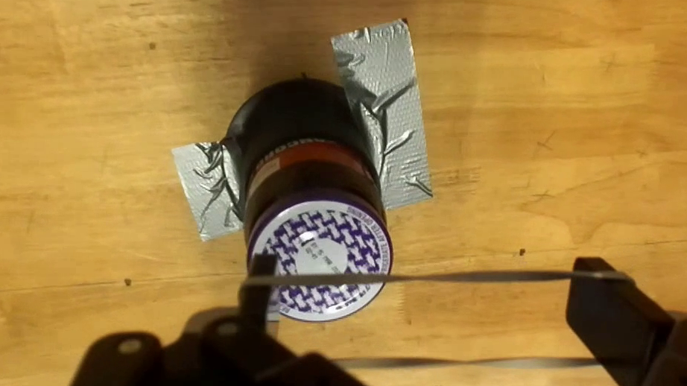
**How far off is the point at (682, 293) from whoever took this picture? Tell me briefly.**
From the viewpoint of this photo, the point at (682, 293) is 454 mm away.

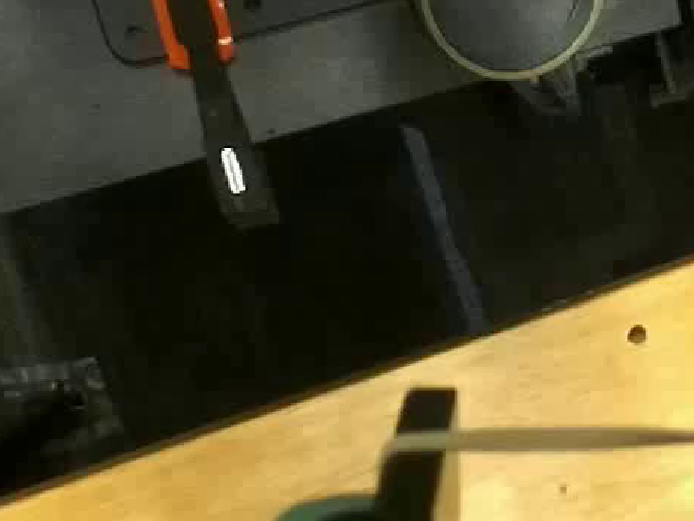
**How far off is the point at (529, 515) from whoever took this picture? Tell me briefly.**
From the viewpoint of this photo, the point at (529, 515) is 525 mm away.

